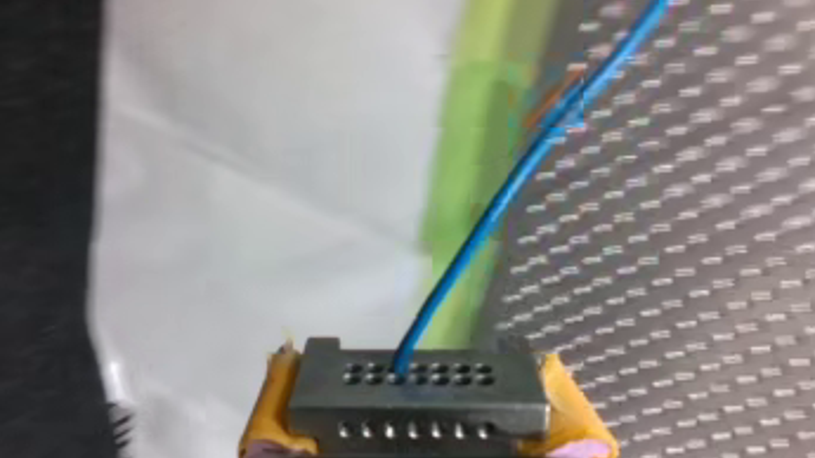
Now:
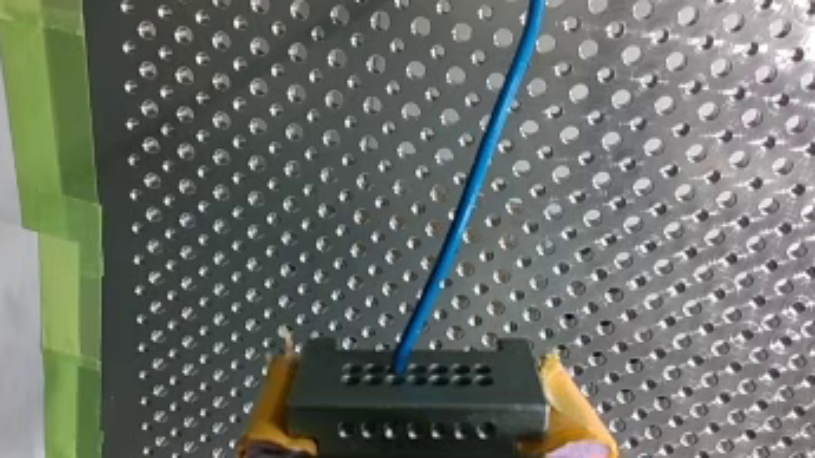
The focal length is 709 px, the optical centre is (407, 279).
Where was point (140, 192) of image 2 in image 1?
[534, 237]
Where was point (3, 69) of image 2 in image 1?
[433, 114]
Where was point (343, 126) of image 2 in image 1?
[772, 202]
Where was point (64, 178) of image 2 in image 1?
[464, 215]
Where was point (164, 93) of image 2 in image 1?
[584, 150]
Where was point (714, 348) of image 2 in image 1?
out of view
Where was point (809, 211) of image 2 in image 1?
out of view
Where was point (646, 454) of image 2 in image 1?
out of view
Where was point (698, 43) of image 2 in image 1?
out of view
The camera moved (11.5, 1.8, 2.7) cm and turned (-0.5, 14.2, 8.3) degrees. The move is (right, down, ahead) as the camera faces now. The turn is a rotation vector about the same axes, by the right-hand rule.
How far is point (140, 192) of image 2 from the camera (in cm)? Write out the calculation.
Same point in image 1: (534, 237)
Lens distortion: small
Corrected for the turn = (534, 237) rotated by (0.5, -14.2, -8.3) degrees = (350, 226)
Disparity in x = 350 - 140 = 210 px
Pixels from centre = 350 - 407 = -57 px
Depth = (focal length * move right - pixels from centre * move ahead) / disparity = (709 * 11.5 - (-57) * 2.7) / 210 = (8153.5 - (-153.9)) / 210 = 8307.4 / 210 = 39.6 cm
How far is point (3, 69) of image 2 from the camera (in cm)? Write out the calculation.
Same point in image 1: (433, 114)
Lens distortion: small
Corrected for the turn = (433, 114) rotated by (0.5, -14.2, -8.3) degrees = (230, 114)
Disparity in x = 230 - 3 = 227 px
Pixels from centre = 230 - 407 = -177 px
Depth = (focal length * move right - pixels from centre * move ahead) / disparity = (709 * 11.5 - (-177) * 2.7) / 227 = (8153.5 - (-477.9)) / 227 = 8631.4 / 227 = 38.0 cm
